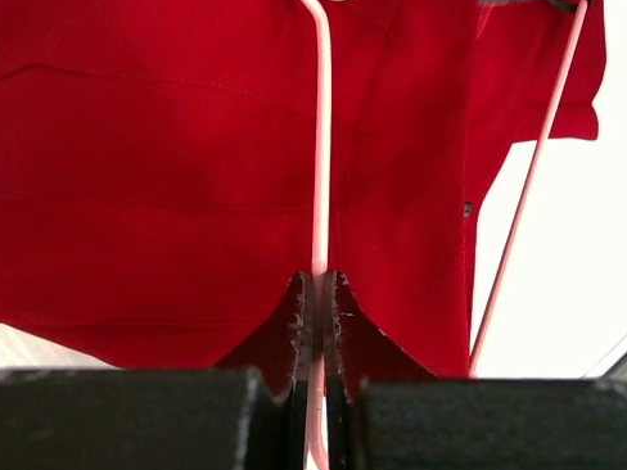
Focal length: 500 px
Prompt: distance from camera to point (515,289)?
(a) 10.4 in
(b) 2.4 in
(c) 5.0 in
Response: a

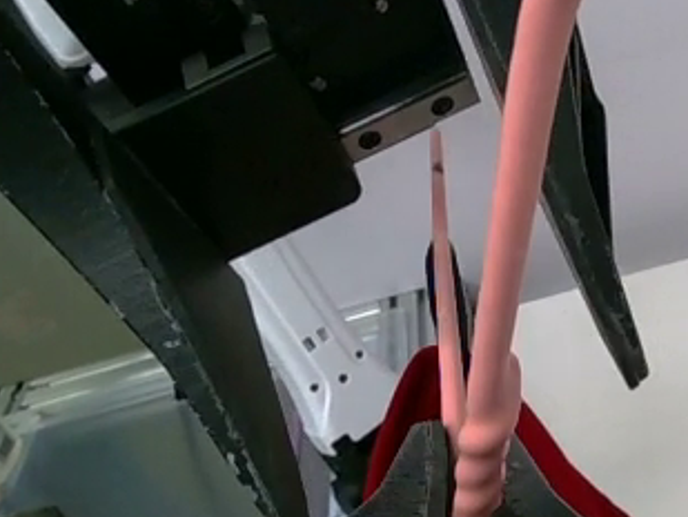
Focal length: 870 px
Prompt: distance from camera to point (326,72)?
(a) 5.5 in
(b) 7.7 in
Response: b

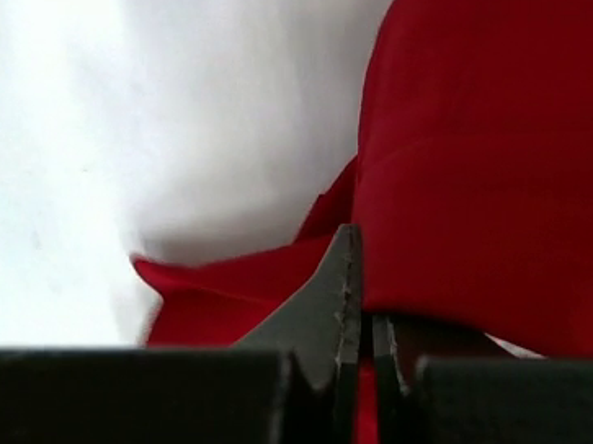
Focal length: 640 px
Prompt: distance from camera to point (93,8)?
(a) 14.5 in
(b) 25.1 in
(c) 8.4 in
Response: c

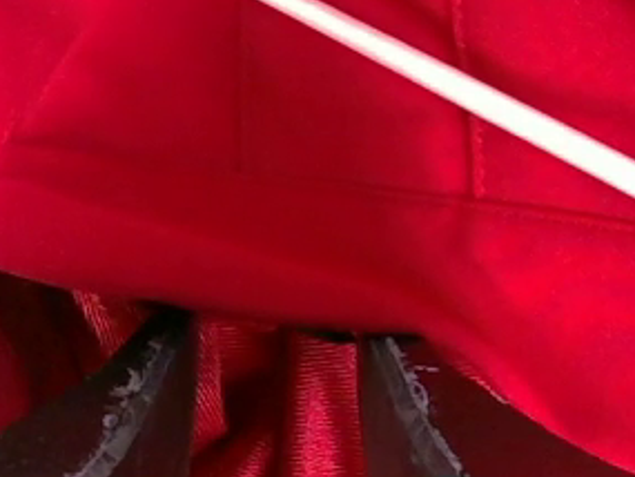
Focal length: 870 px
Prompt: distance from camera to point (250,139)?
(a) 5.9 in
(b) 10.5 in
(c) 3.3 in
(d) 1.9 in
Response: a

